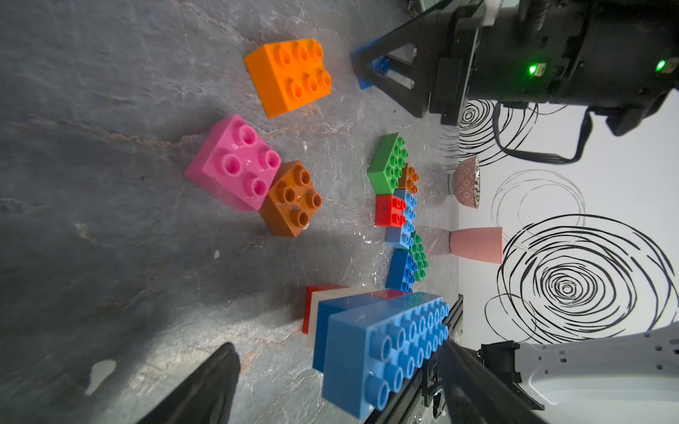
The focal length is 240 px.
When painting this scene from back to front, would the long blue brick at column 383, row 348 be painted after the orange brick at column 290, row 75?
[a] yes
[b] no
a
Cutting away the image from the top down, is the long blue brick at column 383, row 348 gone before the orange brick at column 290, row 75?
[a] no
[b] yes
a
